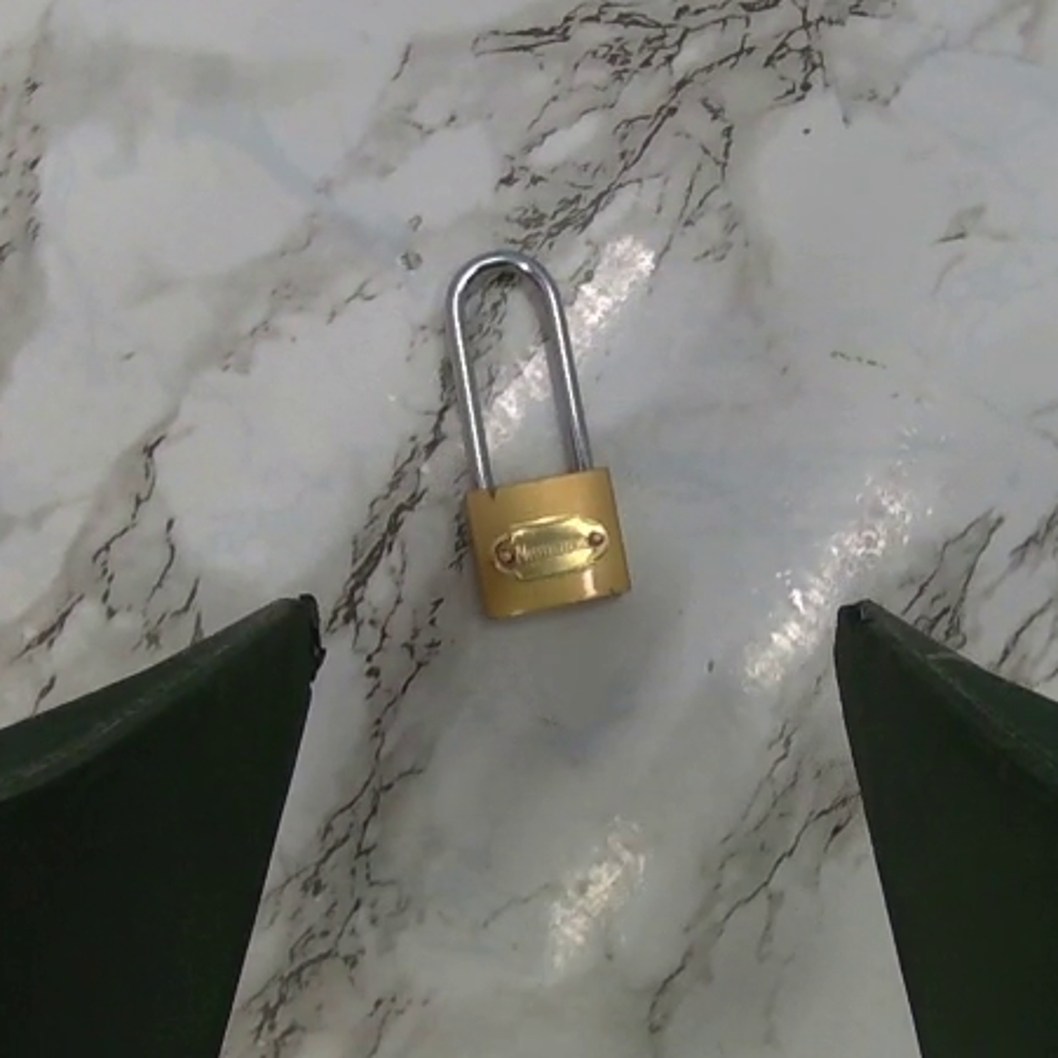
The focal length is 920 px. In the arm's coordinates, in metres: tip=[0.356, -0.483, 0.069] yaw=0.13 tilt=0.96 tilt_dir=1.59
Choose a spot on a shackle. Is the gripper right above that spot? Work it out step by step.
Shackle: at (500, 261)
Going straight down, the gripper lands at: (555, 612)
Offset right in the picture ≈ -0.011 m
Offset up in the picture ≈ 0.074 m
Picture right, in the arm's axes = (cos(yaw), sin(yaw)) = (cos(0.13), sin(0.13)) = (0.992, 0.130)
Picture up, in the arm's axes = (-sin(yaw), cos(yaw)) = (-0.130, 0.992)
Move = offset right · picture right + offset up · picture up = -0.011 · (0.992, 0.130) + 0.074 · (-0.130, 0.992) = (-0.021, 0.072) m
Goal = tip + move = (0.356, -0.483) + (-0.021, 0.072) = (0.335, -0.411) m
Distance to move = √((-0.021)² + 0.072²) = 0.075 m
Lined up (within 0.02 m)? 0.075 ≥ 0.02, so no
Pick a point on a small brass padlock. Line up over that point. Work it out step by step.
Small brass padlock: at (547, 540)
Going straight down, the gripper lands at: (555, 612)
Offset right in the picture ≈ -0.001 m
Offset up in the picture ≈ 0.014 m
Picture right, in the arm's axes = (cos(yaw), sin(yaw)) = (cos(0.13), sin(0.13)) = (0.992, 0.130)
Picture up, in the arm's axes = (-sin(yaw), cos(yaw)) = (-0.130, 0.992)
Move = offset right · picture right + offset up · picture up = -0.001 · (0.992, 0.130) + 0.014 · (-0.130, 0.992) = (-0.003, 0.014) m
Goal = tip + move = (0.356, -0.483) + (-0.003, 0.014) = (0.353, -0.469) m
Distance to move = √((-0.003)² + 0.014²) = 0.014 m
Lined up before moving (within 0.02 m)? 0.014 < 0.02, so yes
